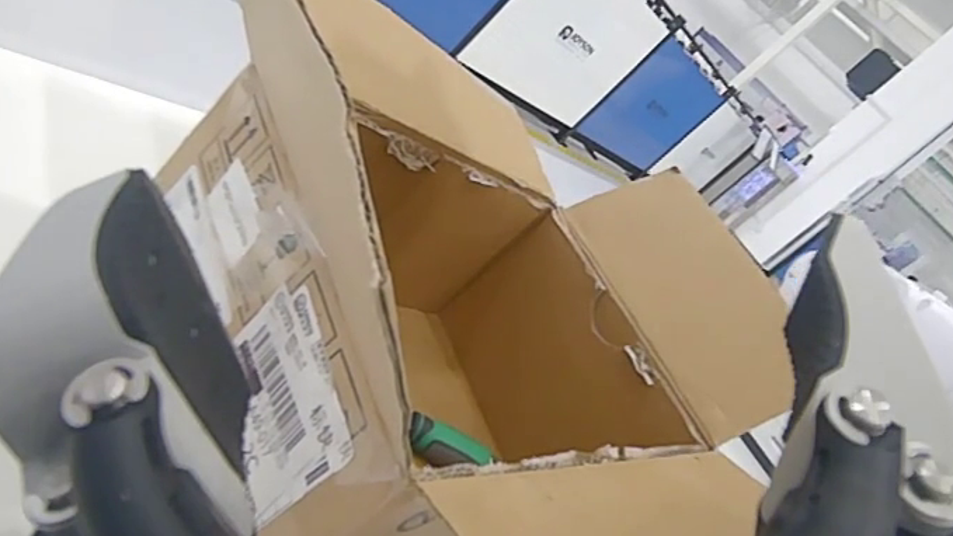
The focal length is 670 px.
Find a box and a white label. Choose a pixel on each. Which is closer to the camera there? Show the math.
Box: pixel (557, 309), depth ≈ 54.8 cm
White label: pixel (295, 437), depth ≈ 25.5 cm
Compare the depths: 25.5 < 54.8
Closer: white label
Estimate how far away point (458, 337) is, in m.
0.602
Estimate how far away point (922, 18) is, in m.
6.790
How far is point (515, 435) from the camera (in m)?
0.543
